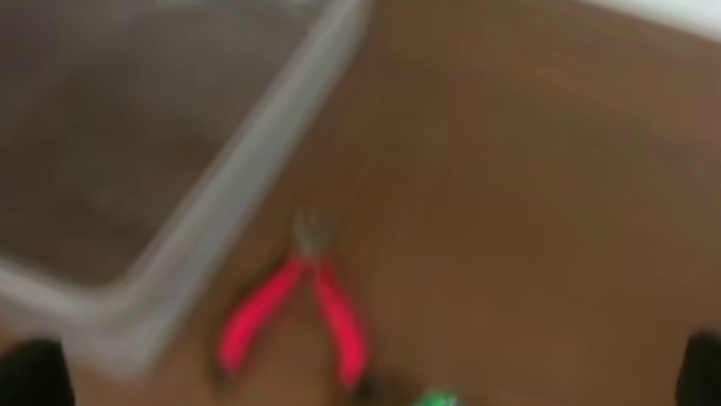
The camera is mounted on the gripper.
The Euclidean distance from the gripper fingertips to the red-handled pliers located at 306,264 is 26.9 cm.
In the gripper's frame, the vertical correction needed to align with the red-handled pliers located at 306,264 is 14.8 cm down.
